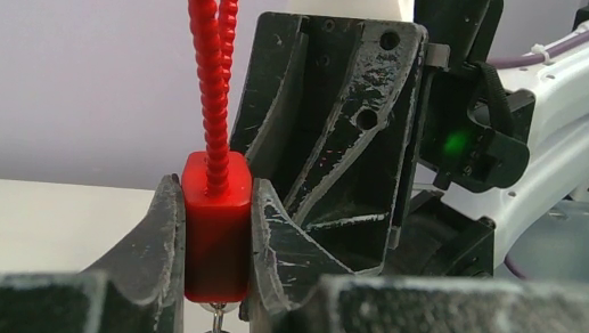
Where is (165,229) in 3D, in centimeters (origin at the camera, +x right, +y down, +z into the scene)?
(-2.7, 1.3, 9.9)

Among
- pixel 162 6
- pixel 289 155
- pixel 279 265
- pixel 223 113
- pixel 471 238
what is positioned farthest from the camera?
pixel 162 6

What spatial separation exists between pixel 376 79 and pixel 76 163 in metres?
0.64

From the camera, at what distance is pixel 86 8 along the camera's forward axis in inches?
23.94

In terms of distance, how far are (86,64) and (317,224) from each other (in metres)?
0.57

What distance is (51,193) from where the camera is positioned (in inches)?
25.56

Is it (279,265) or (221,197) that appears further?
(221,197)

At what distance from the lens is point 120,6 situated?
2.000ft

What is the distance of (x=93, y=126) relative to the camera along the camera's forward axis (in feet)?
2.25

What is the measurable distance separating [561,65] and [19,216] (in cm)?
60.4

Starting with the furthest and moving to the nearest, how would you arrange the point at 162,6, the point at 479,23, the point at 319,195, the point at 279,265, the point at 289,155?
the point at 162,6, the point at 479,23, the point at 289,155, the point at 319,195, the point at 279,265

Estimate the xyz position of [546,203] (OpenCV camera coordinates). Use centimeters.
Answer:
(19.6, 2.8, 41.6)

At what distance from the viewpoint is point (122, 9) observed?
0.61 meters

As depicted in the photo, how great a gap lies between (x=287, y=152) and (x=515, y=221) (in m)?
0.26

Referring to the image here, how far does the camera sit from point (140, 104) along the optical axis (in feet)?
2.22

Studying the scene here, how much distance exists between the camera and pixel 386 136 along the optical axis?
0.19 m

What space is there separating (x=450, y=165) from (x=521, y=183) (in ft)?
0.40

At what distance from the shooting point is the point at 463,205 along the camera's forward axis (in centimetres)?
40.0

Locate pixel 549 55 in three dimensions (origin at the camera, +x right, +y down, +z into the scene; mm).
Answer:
(191, -85, 390)

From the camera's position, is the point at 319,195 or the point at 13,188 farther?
the point at 13,188

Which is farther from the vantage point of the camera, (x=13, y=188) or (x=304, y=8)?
(x=13, y=188)

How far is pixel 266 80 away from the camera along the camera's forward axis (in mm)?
201

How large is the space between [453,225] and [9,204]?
1.784 feet
